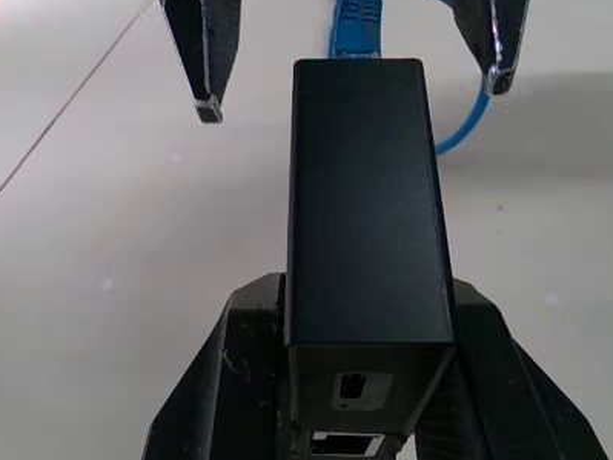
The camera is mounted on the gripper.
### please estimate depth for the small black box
It's roughly 7.5 centimeters from the lens.

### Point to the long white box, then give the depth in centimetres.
I don't see a long white box.

